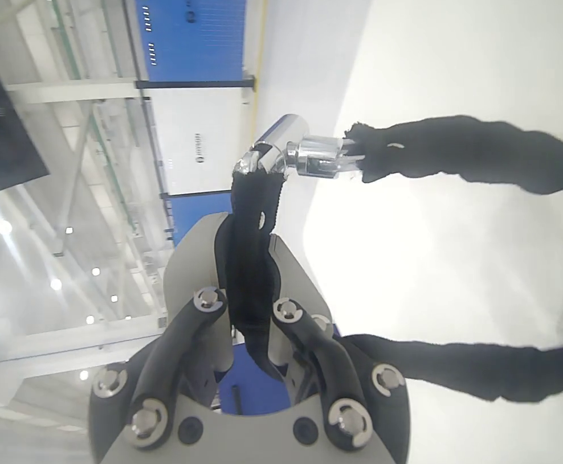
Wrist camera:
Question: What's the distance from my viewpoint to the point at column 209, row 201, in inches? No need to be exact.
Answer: 153 in

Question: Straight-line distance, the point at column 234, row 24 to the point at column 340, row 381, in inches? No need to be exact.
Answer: 122 in

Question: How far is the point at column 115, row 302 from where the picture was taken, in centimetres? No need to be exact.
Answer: 518 cm

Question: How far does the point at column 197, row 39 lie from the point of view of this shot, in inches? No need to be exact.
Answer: 95 in

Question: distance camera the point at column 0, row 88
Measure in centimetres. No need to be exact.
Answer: 217 cm

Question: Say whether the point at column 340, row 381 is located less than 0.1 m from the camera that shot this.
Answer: Yep

